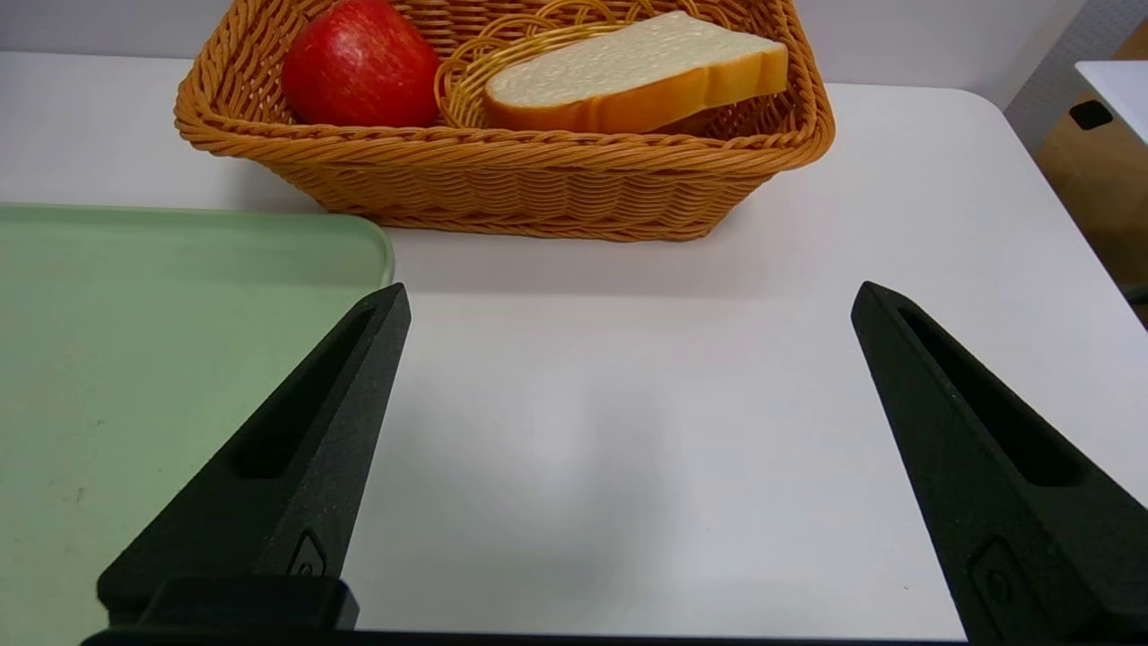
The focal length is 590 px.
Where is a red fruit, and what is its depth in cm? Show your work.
Location: (360, 64)
Endpoints: (284, 61), (438, 64)
Size in pixels = √((438 − 284)² + (64 − 61)²) = 154 px
Physical size ≈ 7.4 cm
Distance from the camera = focal length × physical size ÷ size in pixels = 590 × 7.4 ÷ 154 = 28.4 cm
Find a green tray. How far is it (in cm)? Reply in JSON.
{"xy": [169, 306], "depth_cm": 29.6}
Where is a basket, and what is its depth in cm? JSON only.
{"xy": [480, 180], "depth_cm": 27.9}
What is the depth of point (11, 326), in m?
0.285
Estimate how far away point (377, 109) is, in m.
0.289
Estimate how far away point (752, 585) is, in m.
0.230
